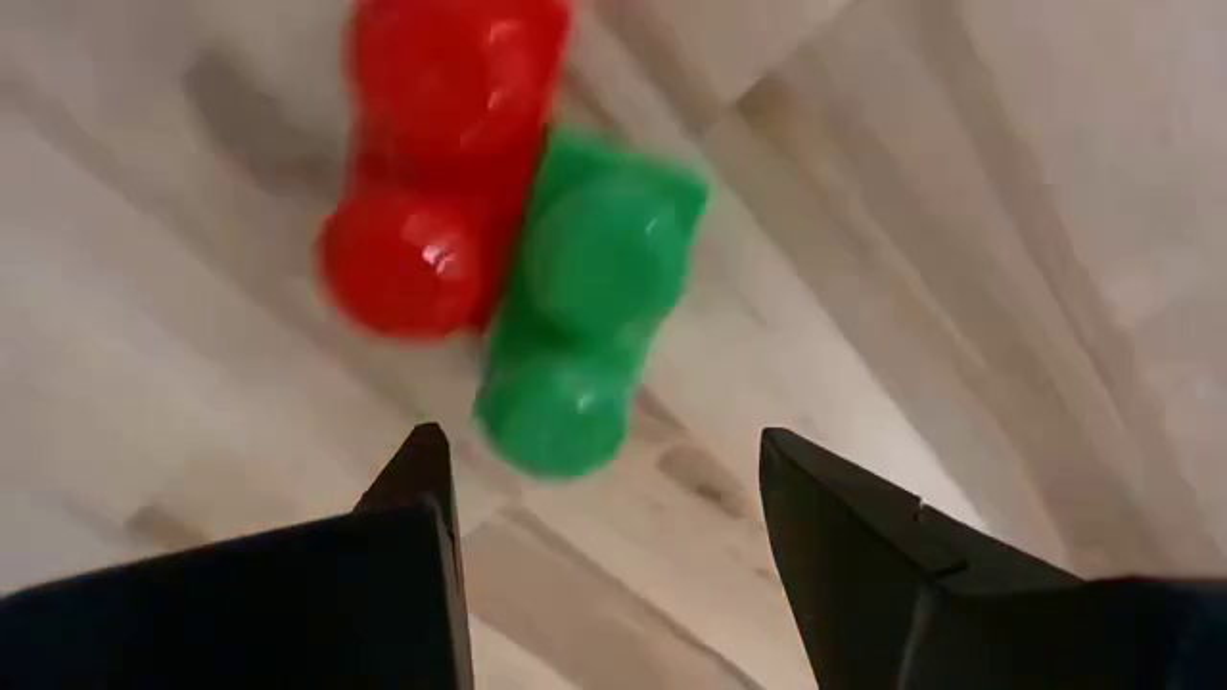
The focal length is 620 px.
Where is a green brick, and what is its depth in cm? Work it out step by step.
Location: (576, 319)
Edge pixels: (508, 288), (657, 333)
Size in the image = √((657 - 508)² + (333 - 288)²) = 156 px
True size ≈ 2.8 cm
Distance from the camera = focal length · true size / size in the image = 620 · 2.8 / 156 = 11.1 cm
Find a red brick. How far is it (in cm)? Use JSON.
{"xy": [438, 173], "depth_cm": 9.7}
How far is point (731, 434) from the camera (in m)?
0.160
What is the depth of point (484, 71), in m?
0.088
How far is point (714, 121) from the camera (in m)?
0.127
